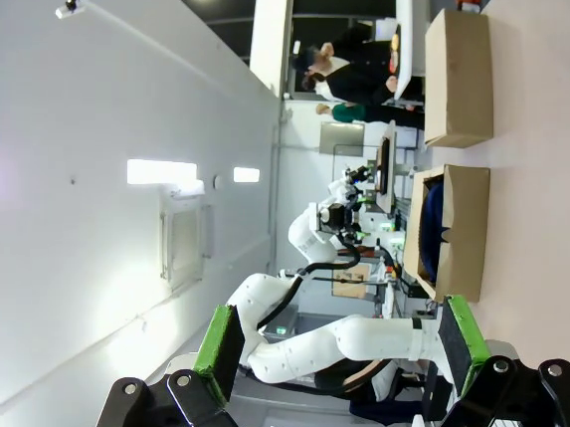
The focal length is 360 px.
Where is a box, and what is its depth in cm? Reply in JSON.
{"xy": [465, 209], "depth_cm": 58.8}
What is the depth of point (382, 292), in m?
2.96
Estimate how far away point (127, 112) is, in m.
2.03
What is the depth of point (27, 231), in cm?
128.9
